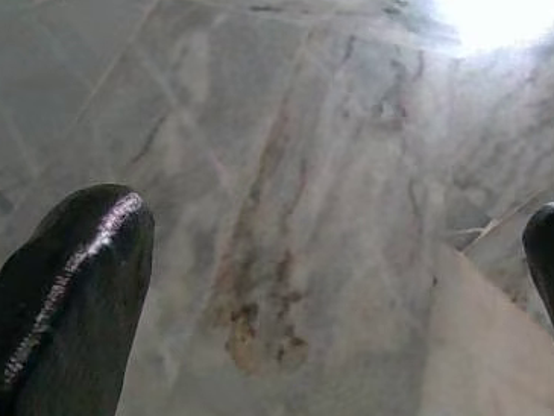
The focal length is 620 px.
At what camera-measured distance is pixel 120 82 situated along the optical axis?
42.28 inches

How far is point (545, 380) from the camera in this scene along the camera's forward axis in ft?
2.725

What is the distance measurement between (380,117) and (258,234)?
33.8cm

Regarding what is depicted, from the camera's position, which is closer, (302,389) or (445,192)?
(302,389)

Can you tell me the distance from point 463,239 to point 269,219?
304mm

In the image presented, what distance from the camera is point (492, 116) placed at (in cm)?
112.9

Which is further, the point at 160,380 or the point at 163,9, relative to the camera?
the point at 163,9

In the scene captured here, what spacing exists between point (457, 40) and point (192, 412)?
90.8 cm

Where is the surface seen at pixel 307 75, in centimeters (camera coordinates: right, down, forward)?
(5.8, -24.6, 113.8)

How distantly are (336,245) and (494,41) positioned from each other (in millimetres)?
651

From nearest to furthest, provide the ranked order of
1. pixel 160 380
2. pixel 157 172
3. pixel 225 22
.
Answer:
pixel 160 380, pixel 157 172, pixel 225 22

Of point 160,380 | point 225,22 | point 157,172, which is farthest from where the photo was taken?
point 225,22

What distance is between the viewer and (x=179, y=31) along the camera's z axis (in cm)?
117.6

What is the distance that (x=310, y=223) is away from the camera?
3.079 ft

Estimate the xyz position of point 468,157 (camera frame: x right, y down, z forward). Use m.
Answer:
(0.335, -0.089, 1.059)

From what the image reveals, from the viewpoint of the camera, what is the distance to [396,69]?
1.180m

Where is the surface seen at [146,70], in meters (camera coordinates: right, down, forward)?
(-0.227, -0.242, 1.099)

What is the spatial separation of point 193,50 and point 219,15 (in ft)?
0.397

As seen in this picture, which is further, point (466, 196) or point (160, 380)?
point (466, 196)

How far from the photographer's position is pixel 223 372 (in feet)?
2.602

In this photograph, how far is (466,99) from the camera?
1.150 metres

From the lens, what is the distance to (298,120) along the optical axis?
1.066 metres

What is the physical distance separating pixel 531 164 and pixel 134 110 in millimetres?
692
